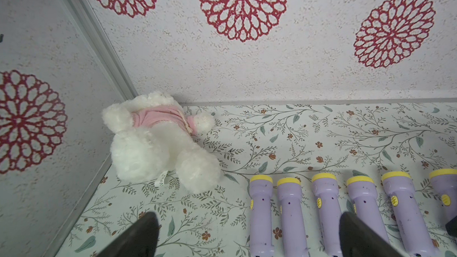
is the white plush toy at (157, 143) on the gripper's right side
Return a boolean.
False

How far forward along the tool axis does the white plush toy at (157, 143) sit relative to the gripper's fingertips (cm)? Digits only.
17.5

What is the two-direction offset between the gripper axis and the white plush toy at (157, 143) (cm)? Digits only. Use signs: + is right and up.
[-14.1, -7.8]

